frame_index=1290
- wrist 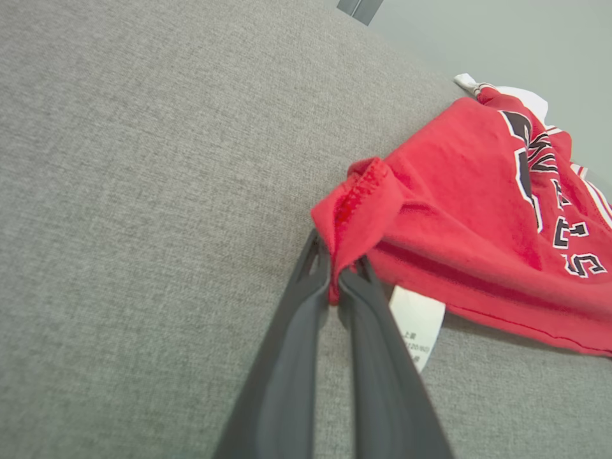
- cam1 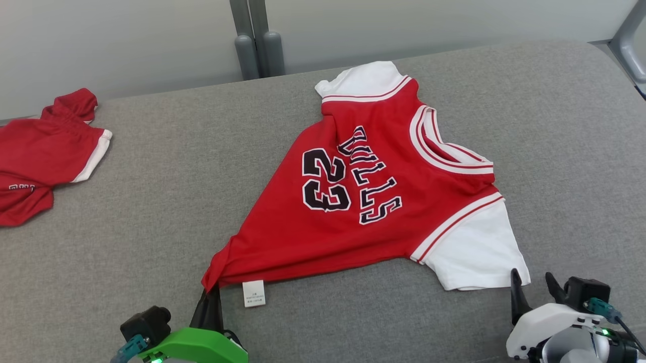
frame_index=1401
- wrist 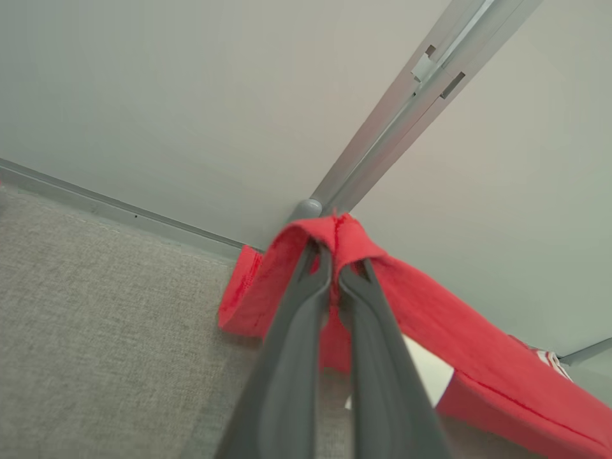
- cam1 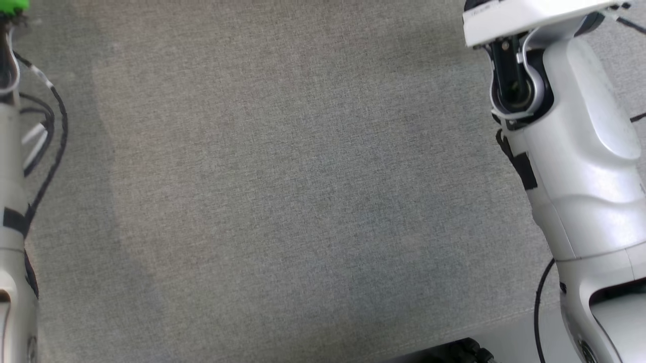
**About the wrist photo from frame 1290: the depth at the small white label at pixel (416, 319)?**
Approximately 128 millimeters.

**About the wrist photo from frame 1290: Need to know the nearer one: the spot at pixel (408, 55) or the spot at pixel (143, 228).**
The spot at pixel (143, 228) is the nearer one.

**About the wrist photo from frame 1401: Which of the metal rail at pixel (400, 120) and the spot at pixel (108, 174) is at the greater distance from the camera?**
the spot at pixel (108, 174)

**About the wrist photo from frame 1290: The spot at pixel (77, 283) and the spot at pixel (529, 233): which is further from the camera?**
Farther: the spot at pixel (529, 233)

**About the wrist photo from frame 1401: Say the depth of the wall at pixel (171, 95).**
Estimated at 384 millimeters.

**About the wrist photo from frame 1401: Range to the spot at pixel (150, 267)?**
It's about 182 millimeters away.

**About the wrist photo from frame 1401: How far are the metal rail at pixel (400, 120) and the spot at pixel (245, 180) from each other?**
The distance is about 232 millimeters.

